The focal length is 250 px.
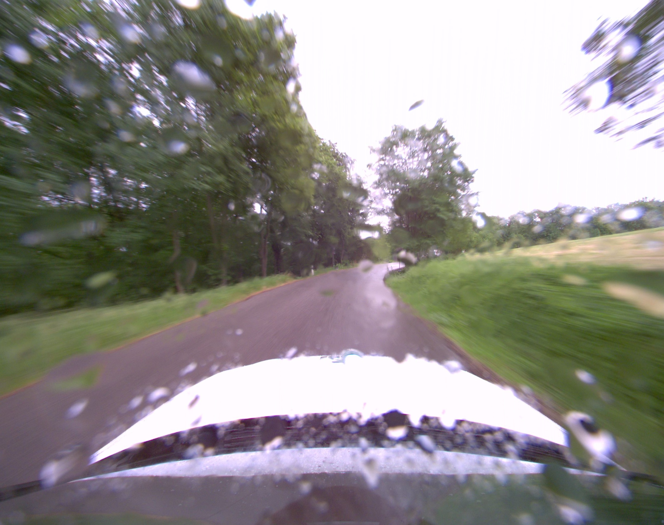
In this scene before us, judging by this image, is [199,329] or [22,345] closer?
[22,345]

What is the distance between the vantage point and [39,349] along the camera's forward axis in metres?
3.84

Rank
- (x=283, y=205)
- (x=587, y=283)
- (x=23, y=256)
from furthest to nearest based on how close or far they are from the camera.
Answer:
(x=283, y=205), (x=23, y=256), (x=587, y=283)

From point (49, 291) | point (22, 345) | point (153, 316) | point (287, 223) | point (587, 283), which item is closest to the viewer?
point (22, 345)

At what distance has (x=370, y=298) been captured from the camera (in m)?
10.1

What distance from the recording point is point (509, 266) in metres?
6.56

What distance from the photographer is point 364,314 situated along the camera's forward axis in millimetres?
7010

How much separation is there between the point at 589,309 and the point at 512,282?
1.87m

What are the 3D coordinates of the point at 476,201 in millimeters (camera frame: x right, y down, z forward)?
(10572, -4468, 18781)

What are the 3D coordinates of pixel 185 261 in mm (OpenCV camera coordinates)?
(-9827, 37, 16145)

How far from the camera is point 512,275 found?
6120 millimetres

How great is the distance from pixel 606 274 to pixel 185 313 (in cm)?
1029

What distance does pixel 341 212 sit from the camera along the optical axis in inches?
1349

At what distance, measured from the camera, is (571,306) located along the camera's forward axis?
164 inches

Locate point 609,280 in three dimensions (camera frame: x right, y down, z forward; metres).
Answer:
(5.59, 0.40, 5.09)

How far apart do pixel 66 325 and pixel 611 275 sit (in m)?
11.0

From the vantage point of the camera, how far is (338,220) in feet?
130

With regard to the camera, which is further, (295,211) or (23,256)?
(295,211)

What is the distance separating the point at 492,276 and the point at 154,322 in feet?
29.2

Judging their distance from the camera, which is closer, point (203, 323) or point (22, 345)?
point (22, 345)

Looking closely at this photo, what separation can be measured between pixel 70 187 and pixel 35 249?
7.96 ft

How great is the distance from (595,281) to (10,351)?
33.6ft

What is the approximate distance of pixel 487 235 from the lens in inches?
3097
